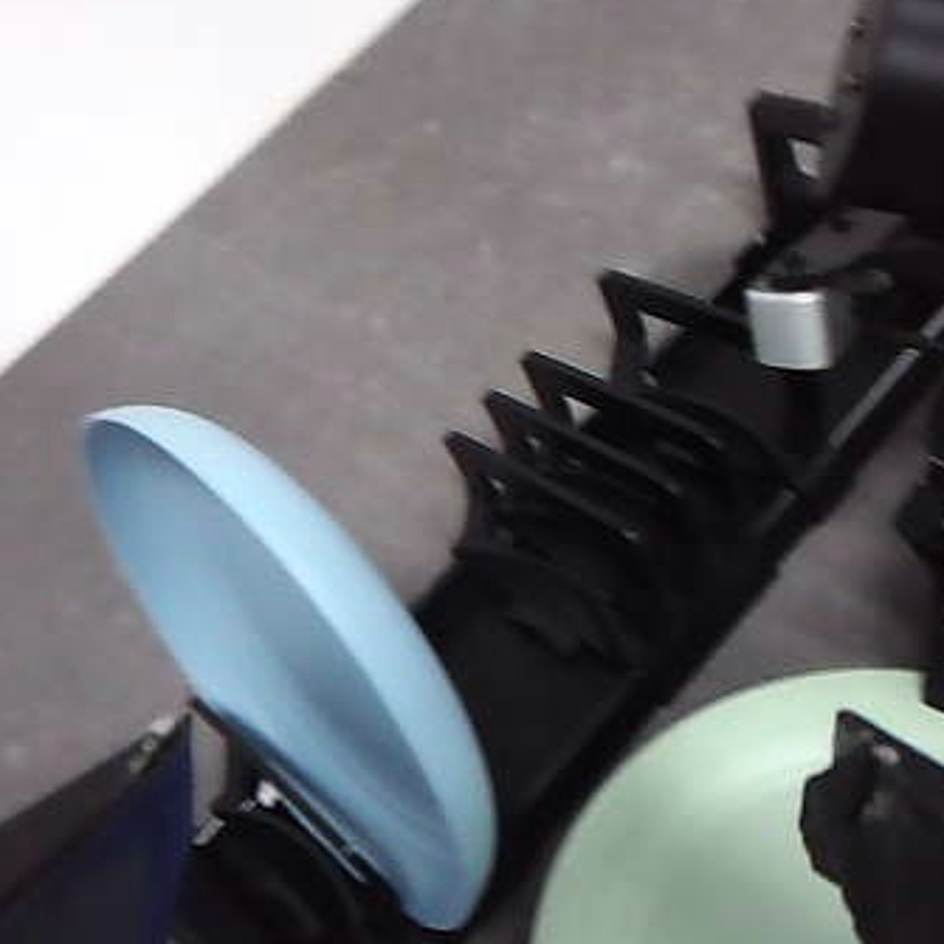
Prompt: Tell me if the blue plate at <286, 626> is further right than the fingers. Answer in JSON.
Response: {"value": false}

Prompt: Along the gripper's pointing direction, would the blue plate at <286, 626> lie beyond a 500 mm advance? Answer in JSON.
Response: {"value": false}

